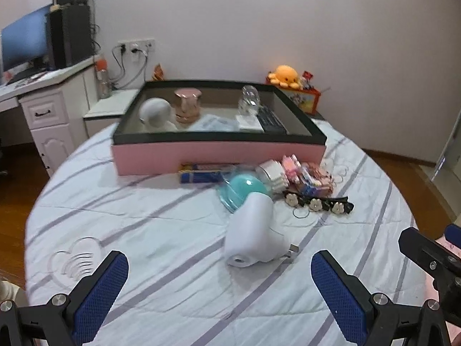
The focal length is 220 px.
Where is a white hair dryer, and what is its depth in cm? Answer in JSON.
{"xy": [252, 232], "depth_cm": 17.1}
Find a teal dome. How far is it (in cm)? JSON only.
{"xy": [241, 189], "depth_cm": 23.3}
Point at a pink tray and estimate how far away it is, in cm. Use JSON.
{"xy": [216, 159], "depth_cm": 27.2}
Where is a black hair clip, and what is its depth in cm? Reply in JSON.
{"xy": [316, 204], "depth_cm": 24.4}
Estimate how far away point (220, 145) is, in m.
0.260
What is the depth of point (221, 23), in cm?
107.3
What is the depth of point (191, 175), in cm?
26.3
